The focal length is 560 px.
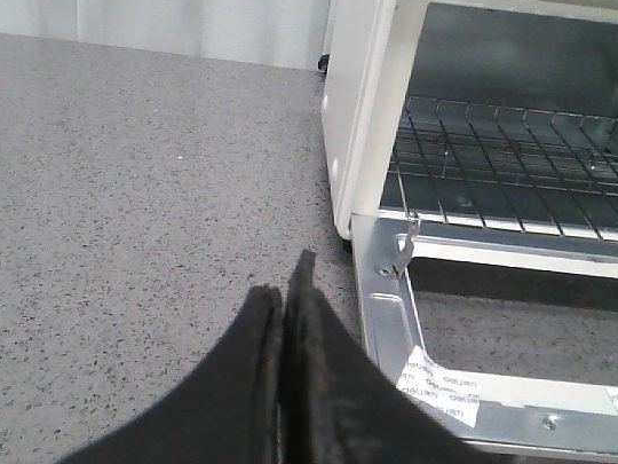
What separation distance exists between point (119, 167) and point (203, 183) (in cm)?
7.3

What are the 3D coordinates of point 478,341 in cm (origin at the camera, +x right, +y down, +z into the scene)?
(10.5, 6.8, 35.7)

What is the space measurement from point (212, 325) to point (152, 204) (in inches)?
5.43

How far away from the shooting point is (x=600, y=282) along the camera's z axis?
1.393 ft

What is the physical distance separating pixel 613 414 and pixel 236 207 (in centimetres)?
28.3

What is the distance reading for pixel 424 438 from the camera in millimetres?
69

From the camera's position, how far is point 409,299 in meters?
0.32

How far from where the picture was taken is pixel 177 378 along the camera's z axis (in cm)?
30.4

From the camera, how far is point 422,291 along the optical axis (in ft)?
1.27

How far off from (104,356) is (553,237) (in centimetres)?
29.6

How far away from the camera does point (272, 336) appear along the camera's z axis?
0.10m

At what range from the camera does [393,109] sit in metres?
0.34

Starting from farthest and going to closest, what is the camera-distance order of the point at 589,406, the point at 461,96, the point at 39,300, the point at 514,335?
the point at 461,96 → the point at 514,335 → the point at 39,300 → the point at 589,406

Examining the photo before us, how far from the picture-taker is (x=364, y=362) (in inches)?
3.52

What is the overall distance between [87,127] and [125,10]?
0.802 ft

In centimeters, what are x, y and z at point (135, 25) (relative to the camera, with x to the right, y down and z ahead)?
(-22.1, -26.2, 69.8)

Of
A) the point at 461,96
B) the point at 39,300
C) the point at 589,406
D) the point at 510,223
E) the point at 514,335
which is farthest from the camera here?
the point at 461,96

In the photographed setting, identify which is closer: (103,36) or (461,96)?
(461,96)

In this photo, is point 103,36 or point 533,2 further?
point 103,36

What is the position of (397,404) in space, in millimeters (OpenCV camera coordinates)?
(12, 23, 77)

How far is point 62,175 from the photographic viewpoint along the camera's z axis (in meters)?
0.45

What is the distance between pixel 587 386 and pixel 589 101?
0.38m

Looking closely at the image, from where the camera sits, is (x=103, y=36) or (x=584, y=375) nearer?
(x=584, y=375)
